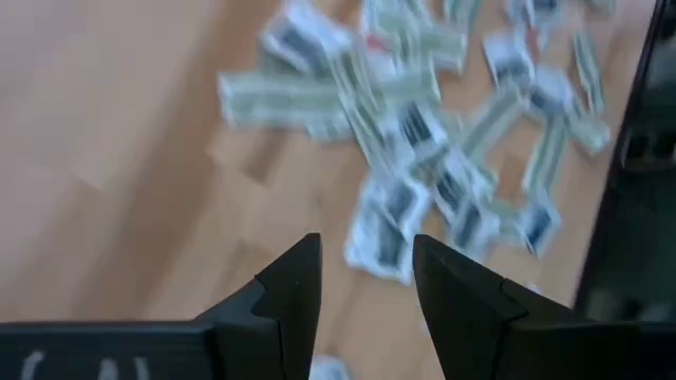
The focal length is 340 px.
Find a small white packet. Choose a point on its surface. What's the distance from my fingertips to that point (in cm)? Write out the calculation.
Where the fingertips would meet: at (371, 252), depth ≈ 11.0 cm
Small white packet: at (505, 48), depth ≈ 32.0 cm
Forward = object depth - fingertip depth = 32.0 - 11.0 = 21.0 cm
Right of the fingertips ≈ 14.6 cm
Down from the fingertips ≈ -15.5 cm
Total distance = √(forward² + right² + down²) = √(21.0² + 14.6² + (-15.5)²) = 29.9 cm
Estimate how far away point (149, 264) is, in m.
0.212
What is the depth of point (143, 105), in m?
0.215
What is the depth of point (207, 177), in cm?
22.6
